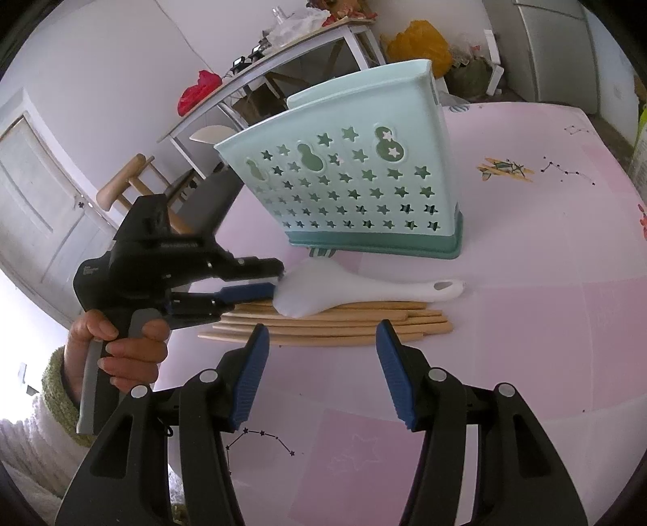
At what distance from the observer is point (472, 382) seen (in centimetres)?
12.6

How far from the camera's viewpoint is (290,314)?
21.9 centimetres

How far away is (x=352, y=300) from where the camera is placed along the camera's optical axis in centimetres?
19.9

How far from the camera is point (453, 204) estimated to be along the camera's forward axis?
0.511 feet

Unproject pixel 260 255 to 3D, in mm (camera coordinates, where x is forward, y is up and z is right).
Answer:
(306, 16, -76)

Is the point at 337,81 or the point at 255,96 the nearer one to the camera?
the point at 337,81

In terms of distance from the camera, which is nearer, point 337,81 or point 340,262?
point 337,81

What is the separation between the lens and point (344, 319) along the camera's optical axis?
0.193 m

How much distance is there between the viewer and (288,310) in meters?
0.220

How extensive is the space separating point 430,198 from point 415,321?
8.6 centimetres

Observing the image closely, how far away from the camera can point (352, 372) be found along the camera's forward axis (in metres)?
0.170

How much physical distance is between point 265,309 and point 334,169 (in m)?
0.147

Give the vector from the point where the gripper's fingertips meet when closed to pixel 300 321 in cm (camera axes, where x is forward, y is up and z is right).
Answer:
(8.3, -1.0, -1.9)

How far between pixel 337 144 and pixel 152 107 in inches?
89.72

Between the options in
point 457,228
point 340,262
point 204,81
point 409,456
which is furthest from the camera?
point 204,81

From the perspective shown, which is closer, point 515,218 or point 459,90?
point 515,218

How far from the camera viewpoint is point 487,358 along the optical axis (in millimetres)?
129

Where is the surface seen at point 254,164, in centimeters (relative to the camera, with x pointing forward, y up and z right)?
(19.3, 8.8, -5.6)

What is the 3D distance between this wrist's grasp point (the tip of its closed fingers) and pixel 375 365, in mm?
62

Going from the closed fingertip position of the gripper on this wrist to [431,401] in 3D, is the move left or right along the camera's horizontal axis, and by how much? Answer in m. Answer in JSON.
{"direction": "right", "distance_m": 0.035}

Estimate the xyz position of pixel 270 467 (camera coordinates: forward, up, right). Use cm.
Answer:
(14.3, -15.4, -3.9)

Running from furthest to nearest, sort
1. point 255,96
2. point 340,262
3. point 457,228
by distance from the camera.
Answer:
point 255,96 → point 340,262 → point 457,228

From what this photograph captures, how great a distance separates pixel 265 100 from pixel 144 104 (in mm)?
1057

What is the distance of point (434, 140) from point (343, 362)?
161mm

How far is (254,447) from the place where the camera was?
159 millimetres

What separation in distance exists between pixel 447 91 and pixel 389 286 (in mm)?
1655

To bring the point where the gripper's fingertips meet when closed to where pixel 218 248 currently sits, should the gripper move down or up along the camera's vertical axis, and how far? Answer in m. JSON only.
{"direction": "up", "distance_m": 0.052}
